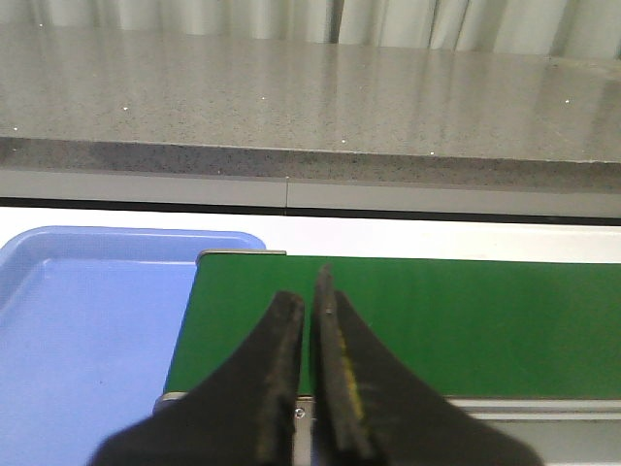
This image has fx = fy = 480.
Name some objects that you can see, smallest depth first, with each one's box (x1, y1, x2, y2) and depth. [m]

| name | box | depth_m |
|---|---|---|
| green board | [165, 253, 621, 399] | 0.364 |
| blue plastic tray | [0, 227, 265, 466] | 0.442 |

